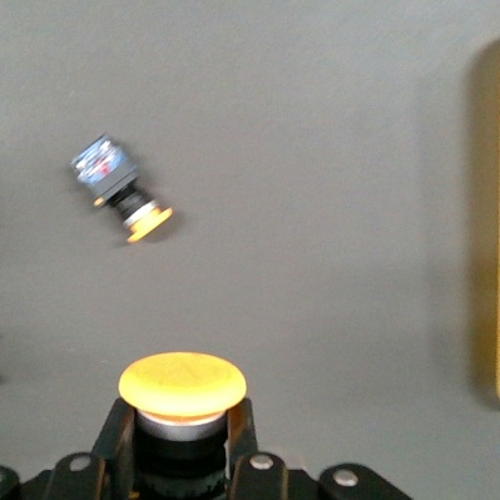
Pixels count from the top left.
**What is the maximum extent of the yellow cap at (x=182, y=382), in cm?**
3.9 cm

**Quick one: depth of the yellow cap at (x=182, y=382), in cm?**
14.2 cm

